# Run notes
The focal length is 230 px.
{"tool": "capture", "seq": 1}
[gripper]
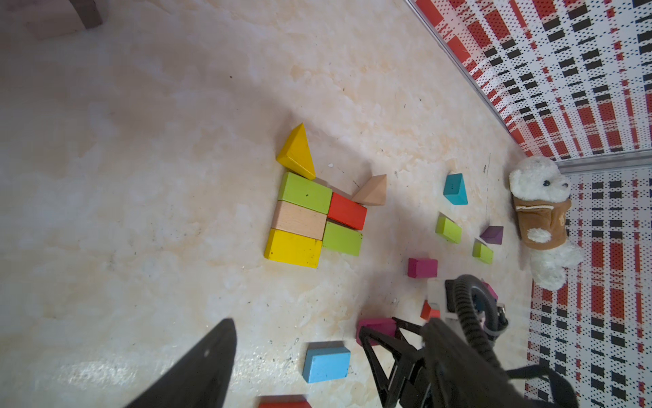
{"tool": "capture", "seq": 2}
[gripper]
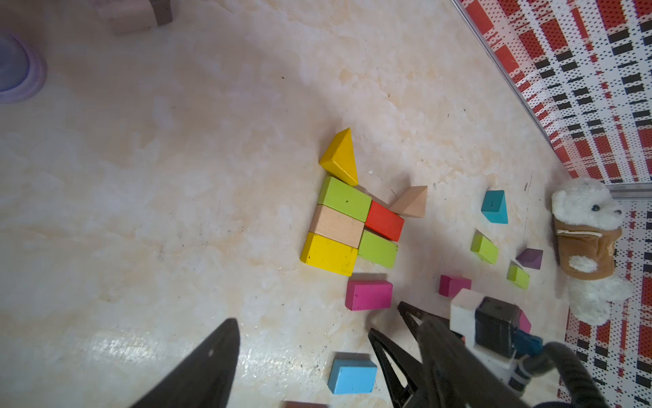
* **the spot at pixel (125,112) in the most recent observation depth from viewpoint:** 17 cm
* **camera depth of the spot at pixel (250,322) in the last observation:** 22 cm
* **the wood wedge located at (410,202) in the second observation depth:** 29 cm
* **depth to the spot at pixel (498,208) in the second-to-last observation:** 58 cm
